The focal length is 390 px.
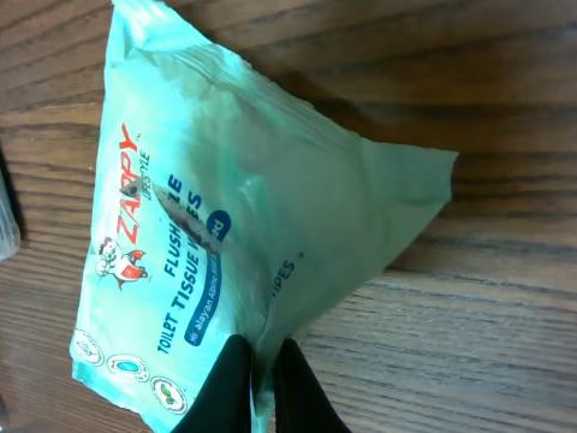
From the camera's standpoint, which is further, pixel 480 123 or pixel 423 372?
pixel 423 372

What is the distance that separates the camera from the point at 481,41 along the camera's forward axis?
7.9 cm

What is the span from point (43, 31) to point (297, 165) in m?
0.092

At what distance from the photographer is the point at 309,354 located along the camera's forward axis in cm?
12.4

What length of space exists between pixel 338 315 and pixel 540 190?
2.38 inches

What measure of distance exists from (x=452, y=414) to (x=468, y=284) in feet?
0.143

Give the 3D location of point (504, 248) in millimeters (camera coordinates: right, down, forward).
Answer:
(50, 7, 93)

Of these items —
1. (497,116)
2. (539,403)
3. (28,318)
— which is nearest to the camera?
(497,116)

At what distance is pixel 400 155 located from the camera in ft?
0.290

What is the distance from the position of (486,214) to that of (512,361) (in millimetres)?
42

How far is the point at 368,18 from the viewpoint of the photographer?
8.4 centimetres

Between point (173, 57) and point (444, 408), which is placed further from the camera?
point (444, 408)

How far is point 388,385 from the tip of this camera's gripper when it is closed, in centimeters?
4.5

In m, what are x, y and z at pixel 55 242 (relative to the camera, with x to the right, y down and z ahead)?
(-0.091, 0.010, 0.148)

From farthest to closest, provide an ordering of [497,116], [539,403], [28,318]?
[28,318]
[539,403]
[497,116]

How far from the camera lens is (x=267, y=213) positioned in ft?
0.277

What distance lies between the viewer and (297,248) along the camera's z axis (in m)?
0.085

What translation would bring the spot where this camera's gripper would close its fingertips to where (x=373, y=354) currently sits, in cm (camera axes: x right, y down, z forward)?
(2.9, 0.6, 2.1)

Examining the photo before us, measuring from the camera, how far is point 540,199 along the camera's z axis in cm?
8.6

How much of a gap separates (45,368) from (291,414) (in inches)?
7.05

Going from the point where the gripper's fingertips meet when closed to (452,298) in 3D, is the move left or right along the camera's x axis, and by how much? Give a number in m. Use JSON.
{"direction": "right", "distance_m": 0.046}

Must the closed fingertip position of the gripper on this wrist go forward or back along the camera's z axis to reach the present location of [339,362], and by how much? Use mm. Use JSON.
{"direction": "forward", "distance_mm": 27}

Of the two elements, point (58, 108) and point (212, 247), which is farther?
point (58, 108)

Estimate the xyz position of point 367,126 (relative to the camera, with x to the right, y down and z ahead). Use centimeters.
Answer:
(1.8, -2.1, 9.3)

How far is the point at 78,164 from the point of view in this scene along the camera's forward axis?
0.128 metres

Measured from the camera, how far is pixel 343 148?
0.087m

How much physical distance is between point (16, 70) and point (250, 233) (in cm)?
10.3
